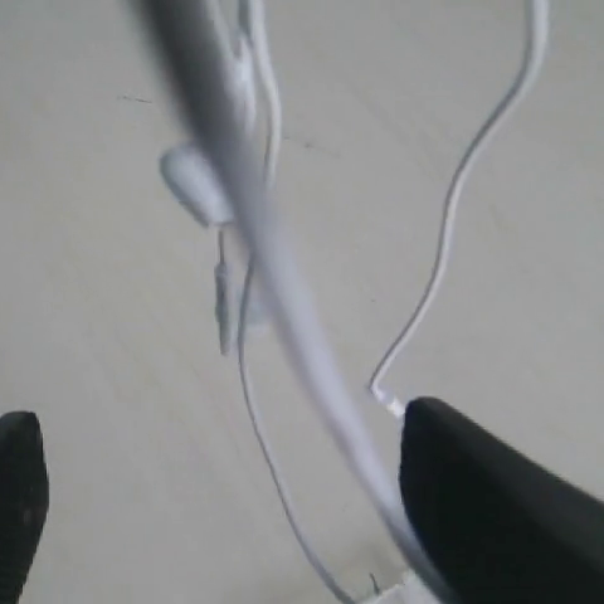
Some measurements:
Distance from the claw tips to the plug seen at x=224, y=310 is estimated at 11.3 inches.
